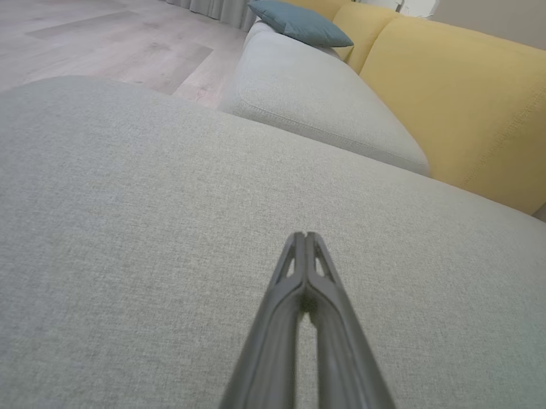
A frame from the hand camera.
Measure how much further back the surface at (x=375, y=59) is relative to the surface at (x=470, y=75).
around 671 millimeters

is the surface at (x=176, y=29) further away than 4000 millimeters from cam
no

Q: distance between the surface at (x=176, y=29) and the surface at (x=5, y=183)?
around 2596 millimeters

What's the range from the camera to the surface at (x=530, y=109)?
around 545 millimeters

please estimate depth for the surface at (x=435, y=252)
around 292 millimeters

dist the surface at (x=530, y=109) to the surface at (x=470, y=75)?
around 225 millimeters

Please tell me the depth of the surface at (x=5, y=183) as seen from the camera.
around 218 millimeters

